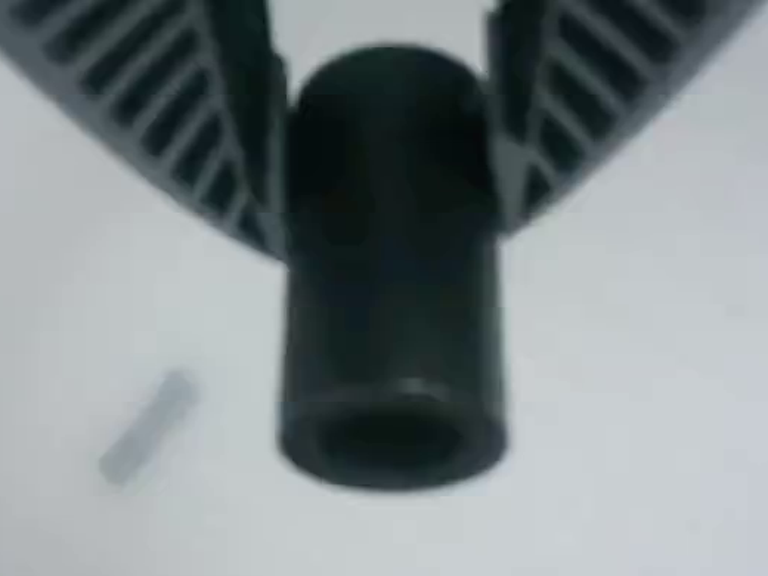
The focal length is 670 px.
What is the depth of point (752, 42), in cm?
26.3
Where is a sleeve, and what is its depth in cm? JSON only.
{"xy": [387, 324], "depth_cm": 8.8}
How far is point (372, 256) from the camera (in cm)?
9.2
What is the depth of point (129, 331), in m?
0.25
